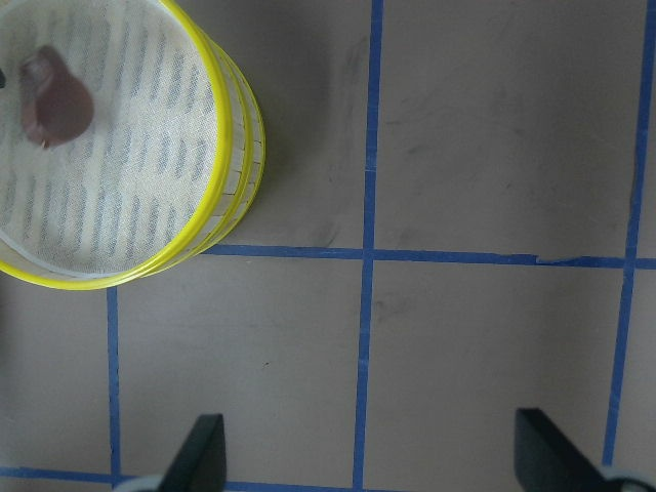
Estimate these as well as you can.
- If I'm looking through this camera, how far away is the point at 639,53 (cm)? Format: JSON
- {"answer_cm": 40.7}
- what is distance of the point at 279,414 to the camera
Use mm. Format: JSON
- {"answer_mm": 462}
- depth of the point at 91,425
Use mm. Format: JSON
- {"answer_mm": 473}
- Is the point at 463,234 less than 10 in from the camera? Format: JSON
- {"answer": false}
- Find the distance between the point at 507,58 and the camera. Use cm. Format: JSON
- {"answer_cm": 41.3}
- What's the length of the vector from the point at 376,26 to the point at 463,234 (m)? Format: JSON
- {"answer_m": 0.200}
